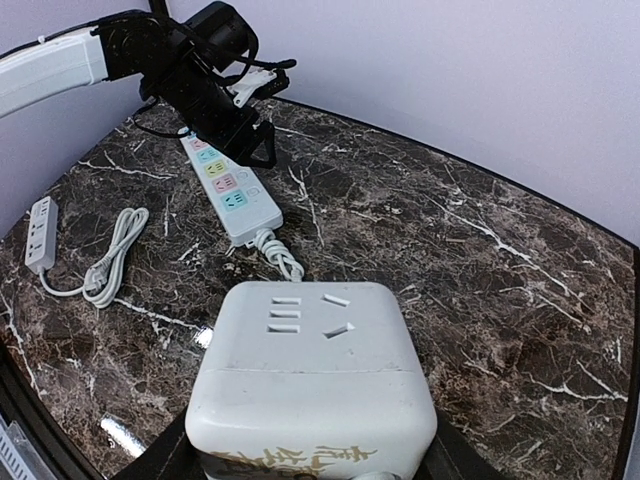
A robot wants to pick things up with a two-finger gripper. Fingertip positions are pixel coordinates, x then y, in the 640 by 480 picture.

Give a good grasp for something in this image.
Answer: [[102, 254], [138, 264]]

